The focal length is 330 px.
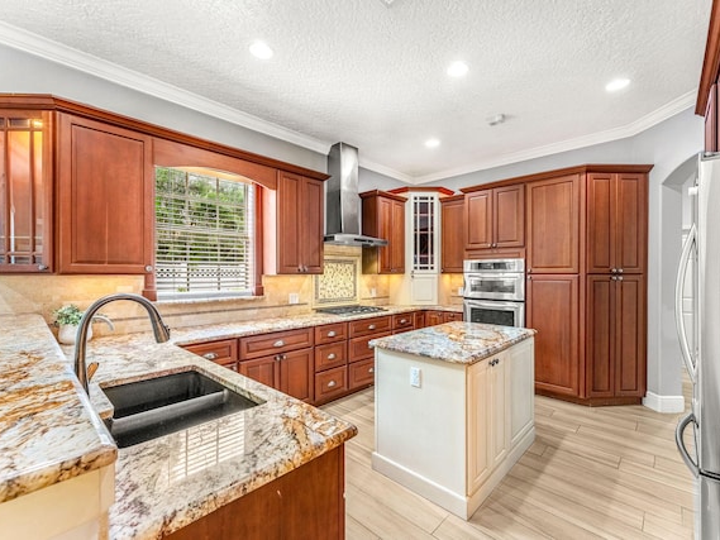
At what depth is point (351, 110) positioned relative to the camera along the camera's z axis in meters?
3.31

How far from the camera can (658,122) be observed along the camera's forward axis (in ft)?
10.6

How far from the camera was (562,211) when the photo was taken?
348 cm

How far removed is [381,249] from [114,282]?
3008mm

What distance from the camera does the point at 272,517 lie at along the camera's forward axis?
0.83 metres

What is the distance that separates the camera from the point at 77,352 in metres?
1.12

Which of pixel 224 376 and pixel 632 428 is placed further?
pixel 632 428

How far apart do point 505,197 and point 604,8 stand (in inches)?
81.5

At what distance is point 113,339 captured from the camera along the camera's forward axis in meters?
2.53

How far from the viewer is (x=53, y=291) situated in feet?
7.99

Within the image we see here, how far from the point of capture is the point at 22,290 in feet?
7.65

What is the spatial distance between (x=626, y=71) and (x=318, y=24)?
242 centimetres

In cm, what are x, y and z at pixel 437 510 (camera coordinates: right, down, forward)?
(47, 144, 198)

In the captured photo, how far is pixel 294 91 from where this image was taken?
9.75 ft

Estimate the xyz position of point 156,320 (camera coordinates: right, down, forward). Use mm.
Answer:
(-714, 178, 1198)

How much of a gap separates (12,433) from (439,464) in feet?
6.68

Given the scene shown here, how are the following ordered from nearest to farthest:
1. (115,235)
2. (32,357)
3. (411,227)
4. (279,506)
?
1. (279,506)
2. (32,357)
3. (115,235)
4. (411,227)

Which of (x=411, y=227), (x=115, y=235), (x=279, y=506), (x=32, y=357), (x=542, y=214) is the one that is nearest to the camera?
(x=279, y=506)

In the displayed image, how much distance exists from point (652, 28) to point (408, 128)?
2092 mm

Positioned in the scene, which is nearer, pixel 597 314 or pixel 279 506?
pixel 279 506

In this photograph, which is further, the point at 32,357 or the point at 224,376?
the point at 224,376

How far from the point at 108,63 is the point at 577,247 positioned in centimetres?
444

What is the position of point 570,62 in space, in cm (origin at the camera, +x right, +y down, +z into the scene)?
(160, -157, 247)
